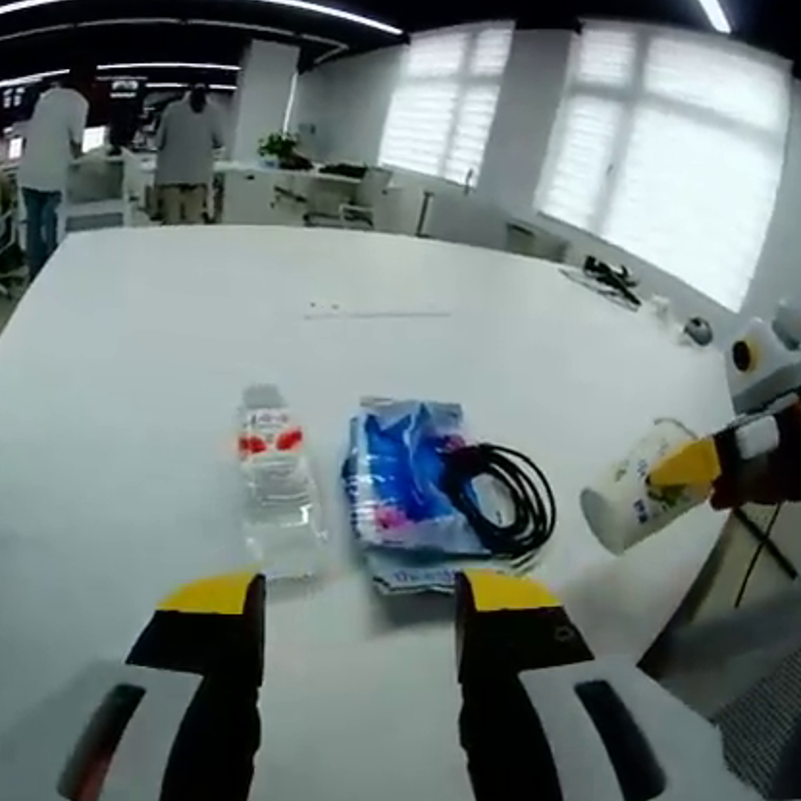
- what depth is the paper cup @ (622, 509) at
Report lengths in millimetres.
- 203mm
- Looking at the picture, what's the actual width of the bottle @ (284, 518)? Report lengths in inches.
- 1.8in
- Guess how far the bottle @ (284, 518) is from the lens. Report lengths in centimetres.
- 25.3cm
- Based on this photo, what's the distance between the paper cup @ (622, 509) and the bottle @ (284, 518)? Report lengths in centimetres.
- 21.5cm
